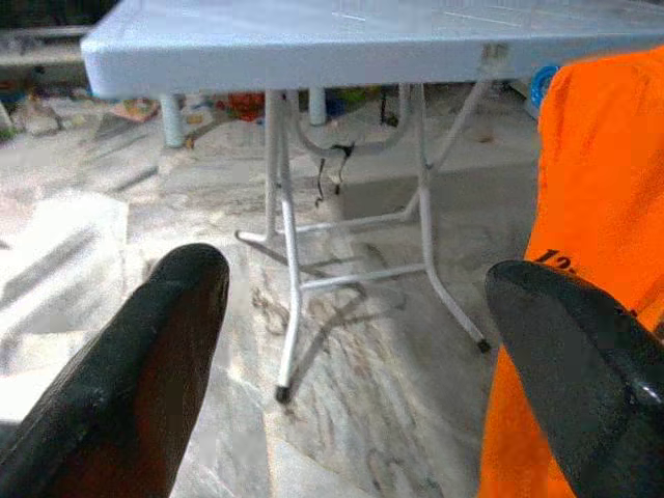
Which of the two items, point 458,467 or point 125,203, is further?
point 125,203

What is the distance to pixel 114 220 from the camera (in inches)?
51.28

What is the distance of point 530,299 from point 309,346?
921 millimetres

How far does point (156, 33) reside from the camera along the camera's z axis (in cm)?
40.7

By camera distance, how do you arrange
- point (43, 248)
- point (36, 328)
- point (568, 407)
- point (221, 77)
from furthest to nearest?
1. point (43, 248)
2. point (36, 328)
3. point (221, 77)
4. point (568, 407)

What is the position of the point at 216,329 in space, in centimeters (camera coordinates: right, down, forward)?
(-2.7, 1.9, 9.7)

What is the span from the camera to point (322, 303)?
107.3cm

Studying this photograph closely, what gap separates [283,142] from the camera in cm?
84.6

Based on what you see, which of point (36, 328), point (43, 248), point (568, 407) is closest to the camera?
point (568, 407)

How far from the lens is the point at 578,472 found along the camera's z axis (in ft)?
0.229

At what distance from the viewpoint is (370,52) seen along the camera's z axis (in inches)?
16.22

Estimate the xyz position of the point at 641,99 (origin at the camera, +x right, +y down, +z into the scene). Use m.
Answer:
(0.189, -0.092, 0.255)

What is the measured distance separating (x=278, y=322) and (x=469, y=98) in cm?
65.0

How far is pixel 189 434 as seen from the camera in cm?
8.2

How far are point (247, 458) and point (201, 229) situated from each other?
0.710 meters

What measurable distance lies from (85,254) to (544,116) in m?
1.228

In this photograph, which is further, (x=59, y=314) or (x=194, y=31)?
(x=59, y=314)

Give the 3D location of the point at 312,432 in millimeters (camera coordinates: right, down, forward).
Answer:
(-42, 364, 828)

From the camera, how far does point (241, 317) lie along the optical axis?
3.380ft

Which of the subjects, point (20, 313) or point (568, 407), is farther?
point (20, 313)

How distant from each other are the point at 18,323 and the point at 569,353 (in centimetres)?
124.0

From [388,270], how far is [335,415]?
0.401 meters

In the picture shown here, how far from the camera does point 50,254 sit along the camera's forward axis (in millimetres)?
1184
